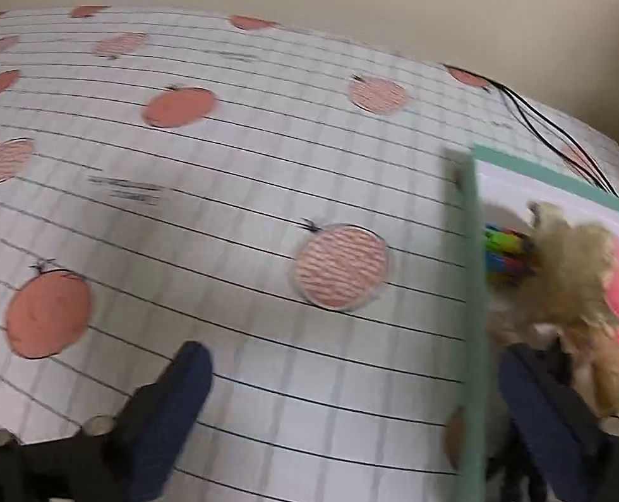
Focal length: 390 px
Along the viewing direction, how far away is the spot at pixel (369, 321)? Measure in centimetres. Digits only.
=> 23.5
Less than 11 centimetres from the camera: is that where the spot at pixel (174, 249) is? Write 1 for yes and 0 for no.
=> 0
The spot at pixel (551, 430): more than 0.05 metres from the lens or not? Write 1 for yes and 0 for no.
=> 1
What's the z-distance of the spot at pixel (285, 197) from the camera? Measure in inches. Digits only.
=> 11.2
